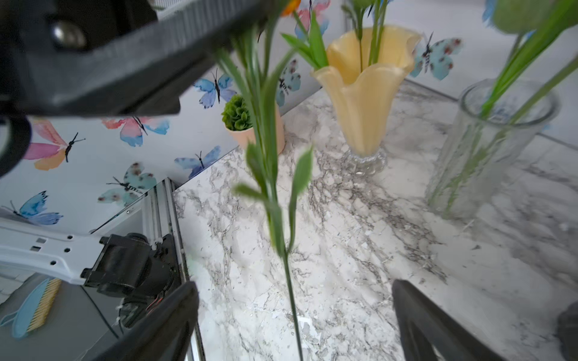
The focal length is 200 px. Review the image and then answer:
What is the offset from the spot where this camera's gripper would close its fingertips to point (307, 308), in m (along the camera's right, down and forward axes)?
(0.028, 0.147, 0.236)

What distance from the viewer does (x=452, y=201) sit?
30.2 centimetres

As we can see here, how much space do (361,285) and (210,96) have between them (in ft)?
1.858

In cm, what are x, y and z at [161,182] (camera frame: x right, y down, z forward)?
(-40.0, 1.0, 62.6)

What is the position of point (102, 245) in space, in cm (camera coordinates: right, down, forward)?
(-29.1, 9.6, 31.2)

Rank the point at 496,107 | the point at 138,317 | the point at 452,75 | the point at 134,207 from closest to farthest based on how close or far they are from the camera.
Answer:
the point at 496,107, the point at 138,317, the point at 452,75, the point at 134,207

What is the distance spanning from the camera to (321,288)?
1.122 ft

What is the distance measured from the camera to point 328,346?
11.71 inches

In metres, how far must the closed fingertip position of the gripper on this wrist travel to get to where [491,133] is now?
0.256

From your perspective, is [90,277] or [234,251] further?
[234,251]

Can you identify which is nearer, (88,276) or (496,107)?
(496,107)

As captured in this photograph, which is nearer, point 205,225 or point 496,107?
point 496,107

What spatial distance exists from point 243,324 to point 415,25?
706 mm

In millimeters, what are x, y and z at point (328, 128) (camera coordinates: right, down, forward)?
(103, -128, 543)

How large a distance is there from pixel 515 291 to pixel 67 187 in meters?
0.899

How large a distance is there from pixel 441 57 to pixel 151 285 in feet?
2.536

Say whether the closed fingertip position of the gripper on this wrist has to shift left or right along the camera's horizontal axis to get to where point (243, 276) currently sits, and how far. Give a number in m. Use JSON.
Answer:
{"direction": "left", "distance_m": 0.092}

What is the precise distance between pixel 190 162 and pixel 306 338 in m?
0.556

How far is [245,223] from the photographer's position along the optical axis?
1.498ft

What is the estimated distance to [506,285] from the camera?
0.908 ft

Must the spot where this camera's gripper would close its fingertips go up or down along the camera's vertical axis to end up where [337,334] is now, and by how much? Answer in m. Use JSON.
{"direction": "down", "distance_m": 0.165}

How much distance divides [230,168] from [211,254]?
226mm

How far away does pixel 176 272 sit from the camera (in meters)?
0.426

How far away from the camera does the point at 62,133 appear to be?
0.449 meters

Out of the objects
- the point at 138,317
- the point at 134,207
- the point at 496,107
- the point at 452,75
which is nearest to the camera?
the point at 496,107

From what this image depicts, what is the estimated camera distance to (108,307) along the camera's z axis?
43.4 centimetres

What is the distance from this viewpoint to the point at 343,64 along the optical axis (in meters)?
0.319
